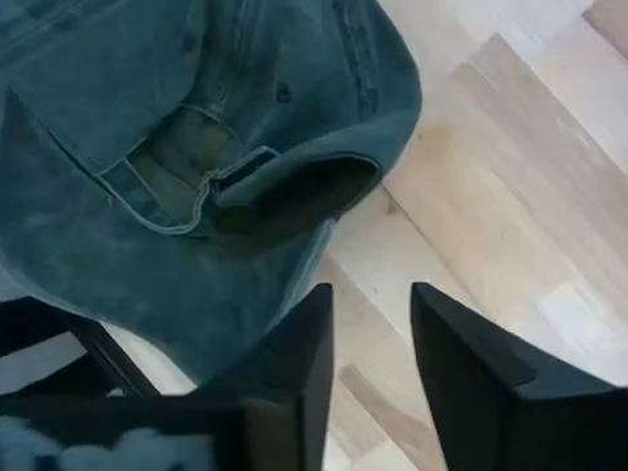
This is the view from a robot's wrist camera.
viewer distance to the spot at (191, 166): 23.1 cm
the spot at (94, 268) range from camera: 24.0 cm
closest to lens, the spot at (374, 169) or the spot at (499, 111): the spot at (374, 169)
range to the spot at (204, 230): 21.7 cm
the spot at (419, 24) depth estimate: 20.1 cm
the spot at (390, 79) range from camera: 19.0 cm
